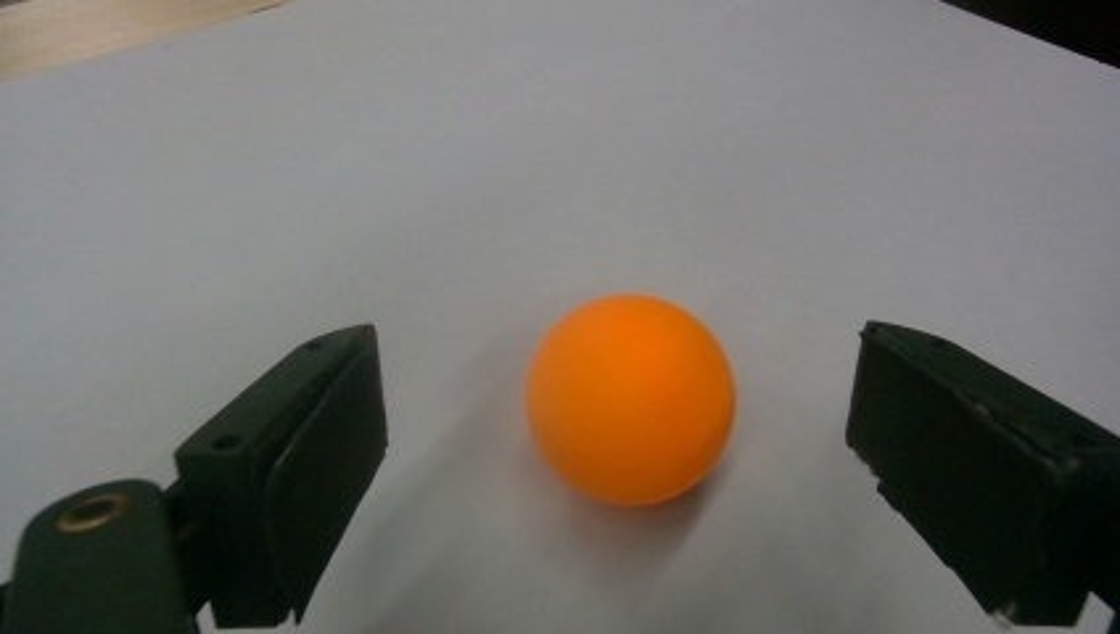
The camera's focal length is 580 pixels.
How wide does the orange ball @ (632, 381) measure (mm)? 37 mm
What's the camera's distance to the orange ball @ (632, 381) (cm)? 9.7 cm
